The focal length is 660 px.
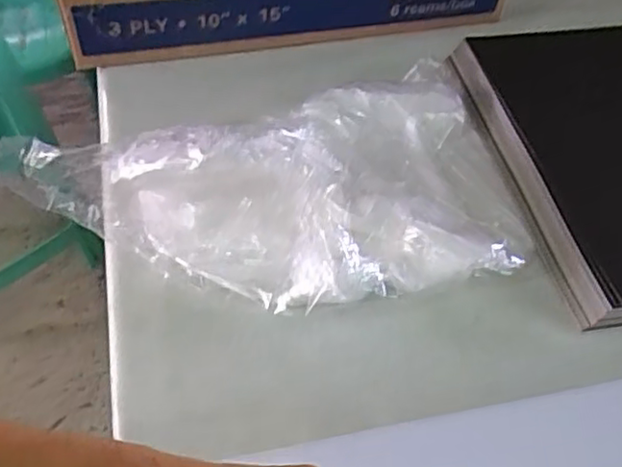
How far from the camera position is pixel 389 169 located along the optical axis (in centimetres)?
65.1

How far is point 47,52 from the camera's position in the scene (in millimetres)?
1640

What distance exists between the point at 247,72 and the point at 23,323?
3.472 feet

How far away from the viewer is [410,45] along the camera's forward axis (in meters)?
0.837

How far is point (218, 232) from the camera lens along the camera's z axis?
60.6 centimetres

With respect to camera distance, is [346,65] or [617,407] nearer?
[617,407]

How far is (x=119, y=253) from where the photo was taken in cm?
57.5

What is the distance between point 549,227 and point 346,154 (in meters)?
0.209

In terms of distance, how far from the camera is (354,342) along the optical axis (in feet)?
1.811

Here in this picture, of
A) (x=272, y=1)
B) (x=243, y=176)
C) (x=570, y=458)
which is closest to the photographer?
(x=570, y=458)

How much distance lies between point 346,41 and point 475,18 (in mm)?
175

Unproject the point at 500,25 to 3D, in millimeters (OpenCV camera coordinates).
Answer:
(245, -269, 861)

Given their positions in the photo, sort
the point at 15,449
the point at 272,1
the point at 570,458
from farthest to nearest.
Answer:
the point at 272,1 > the point at 570,458 > the point at 15,449

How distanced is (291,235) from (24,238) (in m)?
1.397

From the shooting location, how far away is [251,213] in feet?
1.969

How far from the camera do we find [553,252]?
0.626 metres

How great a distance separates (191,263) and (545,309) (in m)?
0.318

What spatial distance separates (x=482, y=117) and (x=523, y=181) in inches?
3.78

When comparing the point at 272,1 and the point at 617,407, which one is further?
the point at 272,1

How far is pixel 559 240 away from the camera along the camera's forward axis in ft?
2.056

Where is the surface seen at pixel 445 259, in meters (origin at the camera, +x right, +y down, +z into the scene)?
(0.122, 0.024, 0.596)

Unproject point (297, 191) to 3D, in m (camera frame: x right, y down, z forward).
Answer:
(-0.012, -0.037, 0.582)

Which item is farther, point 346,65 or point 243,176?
point 346,65
